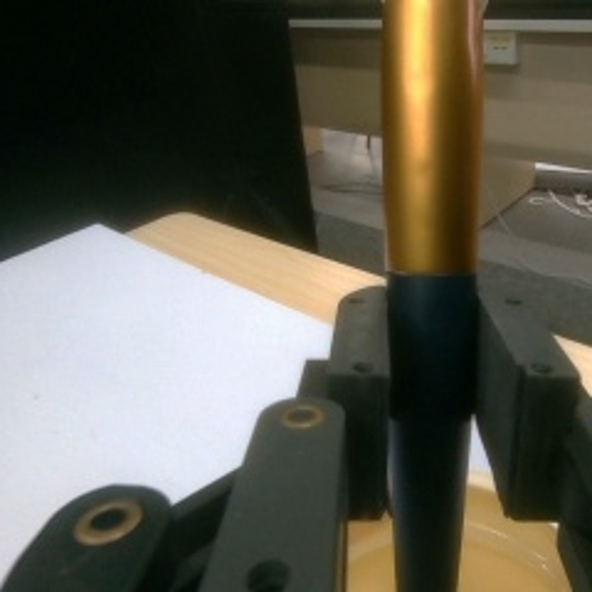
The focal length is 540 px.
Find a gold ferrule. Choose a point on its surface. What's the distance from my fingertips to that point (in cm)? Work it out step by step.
Where the fingertips would meet: pixel (421, 337), depth ≈ 11.2 cm
Gold ferrule: pixel (432, 28), depth ≈ 8.4 cm
Ahead = object depth - fingertip depth = 8.4 - 11.2 = -2.8 cm
Right of the fingertips ≈ 0.0 cm
Down from the fingertips ≈ -5.0 cm
Distance = √(ahead² + right² + down²) = √((-2.8)² + 0.0² + (-5.0)²) = 5.7 cm
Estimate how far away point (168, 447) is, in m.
0.302
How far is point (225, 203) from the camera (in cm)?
125.0
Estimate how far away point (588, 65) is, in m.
1.439
